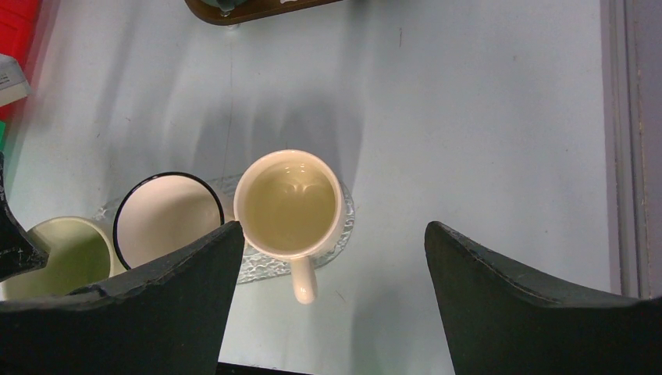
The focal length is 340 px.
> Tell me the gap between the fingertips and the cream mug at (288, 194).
I estimate 20.9 cm.
